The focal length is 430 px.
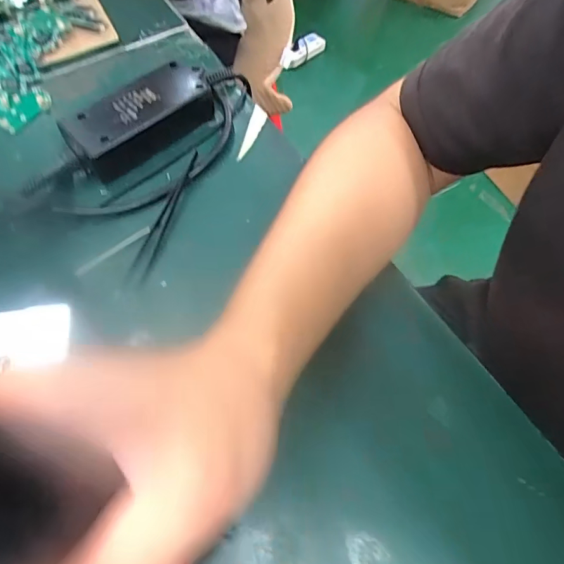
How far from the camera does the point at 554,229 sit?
25.4 centimetres

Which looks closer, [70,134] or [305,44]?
[70,134]

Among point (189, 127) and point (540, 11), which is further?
point (189, 127)

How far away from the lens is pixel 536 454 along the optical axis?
10.08 inches

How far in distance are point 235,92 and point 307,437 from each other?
30.5 cm

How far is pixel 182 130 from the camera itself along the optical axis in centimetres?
37.0

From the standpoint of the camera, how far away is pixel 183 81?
0.358 m

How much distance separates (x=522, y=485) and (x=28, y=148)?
0.432m

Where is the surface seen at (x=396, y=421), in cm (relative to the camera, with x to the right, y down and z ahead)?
(7.6, 9.3, 28.7)

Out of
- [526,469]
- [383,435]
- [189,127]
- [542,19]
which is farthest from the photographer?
[189,127]

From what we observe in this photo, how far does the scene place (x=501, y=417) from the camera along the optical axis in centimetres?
26.8

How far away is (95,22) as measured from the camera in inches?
16.97

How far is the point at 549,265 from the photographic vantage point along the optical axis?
0.269 metres

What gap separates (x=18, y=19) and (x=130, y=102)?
19.4 centimetres

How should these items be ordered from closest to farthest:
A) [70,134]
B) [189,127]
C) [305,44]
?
[70,134], [189,127], [305,44]

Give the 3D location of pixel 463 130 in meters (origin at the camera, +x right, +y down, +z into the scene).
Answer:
(0.110, -0.092, 0.261)

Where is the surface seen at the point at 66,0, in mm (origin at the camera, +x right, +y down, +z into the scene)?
(-224, -293, 448)

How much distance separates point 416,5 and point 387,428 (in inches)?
75.26

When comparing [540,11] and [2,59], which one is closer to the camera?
[540,11]

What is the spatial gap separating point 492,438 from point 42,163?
1.256 ft

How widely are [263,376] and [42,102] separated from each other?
0.358 metres

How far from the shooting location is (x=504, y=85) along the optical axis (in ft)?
0.770

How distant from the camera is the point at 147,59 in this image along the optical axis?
1.395 ft
